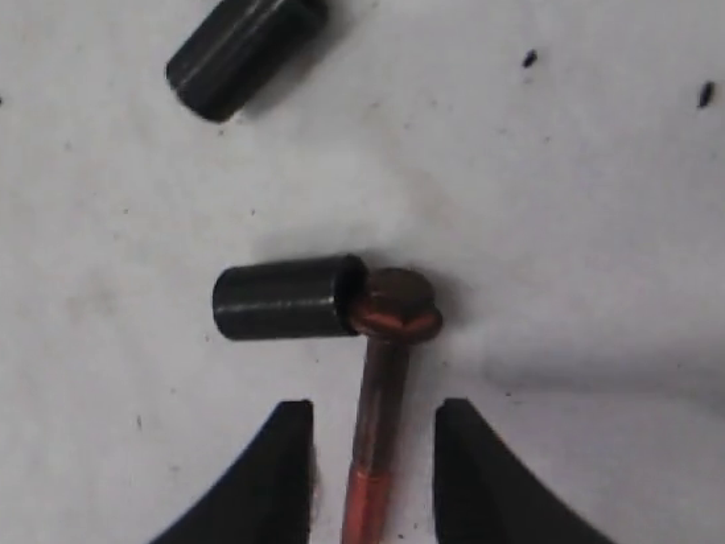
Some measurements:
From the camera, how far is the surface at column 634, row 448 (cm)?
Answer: 13.0
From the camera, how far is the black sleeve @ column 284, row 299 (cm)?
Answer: 13.7
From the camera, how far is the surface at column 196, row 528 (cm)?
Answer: 7.3
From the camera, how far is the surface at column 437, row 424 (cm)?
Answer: 10.4
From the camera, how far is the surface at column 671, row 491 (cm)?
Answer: 12.9
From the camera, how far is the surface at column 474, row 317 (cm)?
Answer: 13.7
